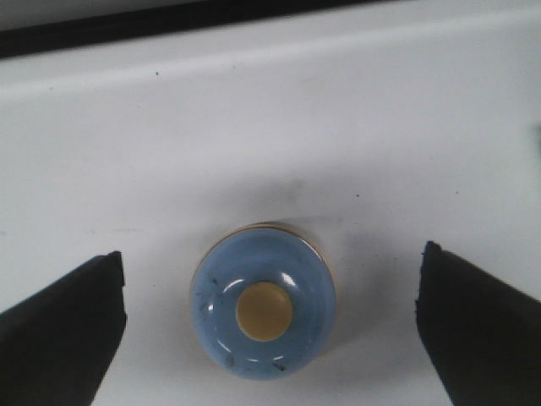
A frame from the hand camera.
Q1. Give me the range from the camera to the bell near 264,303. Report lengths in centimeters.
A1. ~15.2 cm

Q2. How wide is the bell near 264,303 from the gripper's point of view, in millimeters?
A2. ~57 mm

